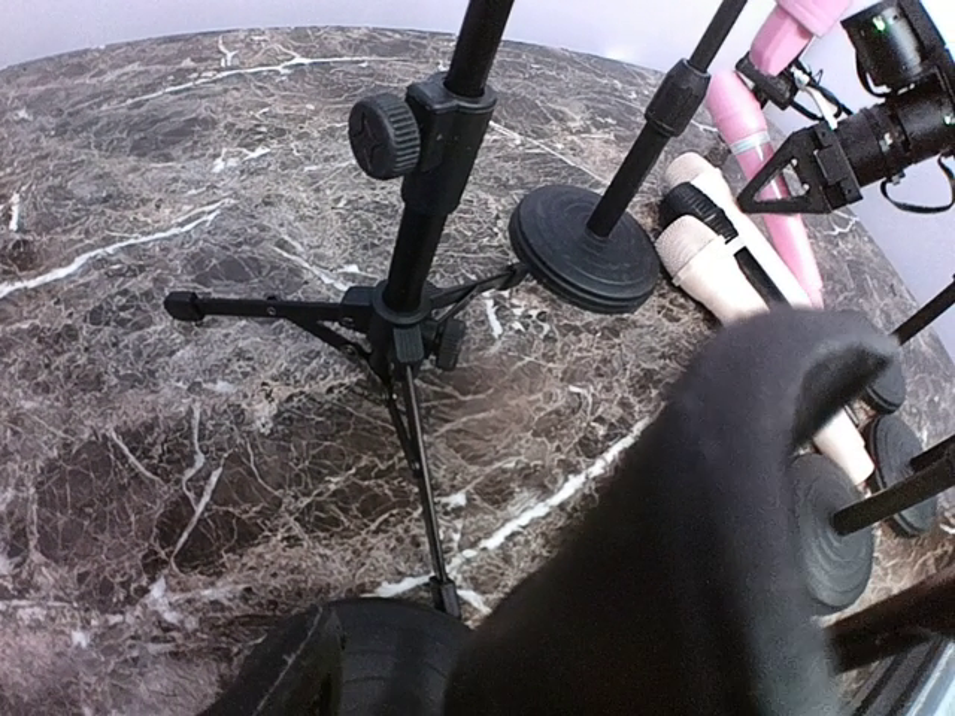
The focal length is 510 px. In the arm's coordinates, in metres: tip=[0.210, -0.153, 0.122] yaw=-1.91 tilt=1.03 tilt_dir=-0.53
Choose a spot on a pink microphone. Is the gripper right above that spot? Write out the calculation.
Pink microphone: at (797, 21)
Going straight down, the gripper lands at: (399, 643)
Error right in the image ≈ 0.135 m
Error up in the image ≈ 0.221 m
Image right, in the arm's axes = (cos(yaw), sin(yaw)) = (cos(-1.91), sin(-1.91)) = (-0.333, -0.943)
Image up, in the arm's axes = (-sin(yaw), cos(yaw)) = (0.943, -0.333)
Move = error right × image right + error up × image up = 0.135 × (-0.333, -0.943) + 0.221 × (0.943, -0.333) = (0.163, -0.201) m
New position = tip + move = (0.210, -0.153) + (0.163, -0.201) = (0.373, -0.354) m
Length of the move = √(0.163² + (-0.201)²) = 0.259 m
Lined up (within 0.02 m)? 0.259 ≥ 0.02, so no
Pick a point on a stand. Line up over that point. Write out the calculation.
Stand: at (423, 137)
Going straight down, the gripper lands at: (399, 643)
Error right in the image ≈ -0.023 m, ignoring height (the point only appears right of the landing spot because of the viewpoint)
Error up in the image ≈ 0.103 m
Image right, in the arm's axes = (cos(yaw), sin(yaw)) = (cos(-1.91), sin(-1.91)) = (-0.333, -0.943)
Image up, in the arm's axes = (-sin(yaw), cos(yaw)) = (0.943, -0.333)
Move = error right × image right + error up × image up = -0.023 × (-0.333, -0.943) + 0.103 × (0.943, -0.333) = (0.105, -0.013) m
New position = tip + move = (0.210, -0.153) + (0.105, -0.013) = (0.315, -0.166) m
Length of the move = √(0.105² + (-0.013)²) = 0.106 m
Already lined up (within 0.02 m)? 0.106 ≥ 0.02, so no
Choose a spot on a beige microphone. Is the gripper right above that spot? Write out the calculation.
Beige microphone: at (702, 264)
Going straight down, the gripper lands at: (399, 643)
Error right in the image ≈ 0.184 m
Error up in the image ≈ 0.220 m
Image right, in the arm's axes = (cos(yaw), sin(yaw)) = (cos(-1.91), sin(-1.91)) = (-0.333, -0.943)
Image up, in the arm's axes = (-sin(yaw), cos(yaw)) = (0.943, -0.333)
Move = error right × image right + error up × image up = 0.184 × (-0.333, -0.943) + 0.220 × (0.943, -0.333) = (0.146, -0.247) m
New position = tip + move = (0.210, -0.153) + (0.146, -0.247) = (0.356, -0.400) m
Length of the move = √(0.146² + (-0.247)²) = 0.287 m
Lined up (within 0.02 m)? 0.287 ≥ 0.02, so no
